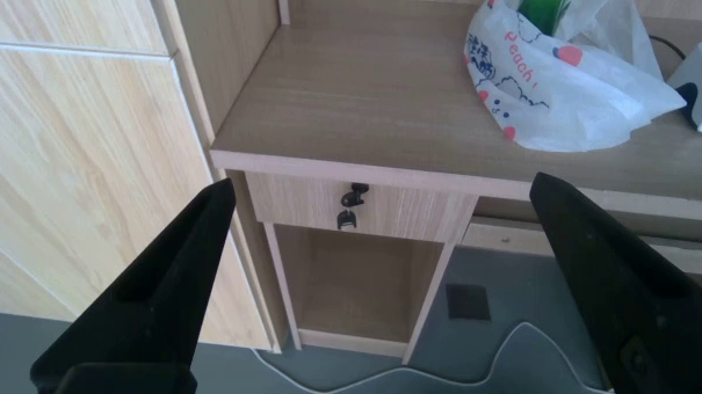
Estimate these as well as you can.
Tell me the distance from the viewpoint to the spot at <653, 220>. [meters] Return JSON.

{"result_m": 0.452}

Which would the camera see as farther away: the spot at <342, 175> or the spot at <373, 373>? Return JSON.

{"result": "spot at <373, 373>"}

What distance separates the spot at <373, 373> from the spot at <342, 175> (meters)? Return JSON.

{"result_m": 0.657}

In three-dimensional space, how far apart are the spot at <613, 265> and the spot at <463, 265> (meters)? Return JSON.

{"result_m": 1.045}

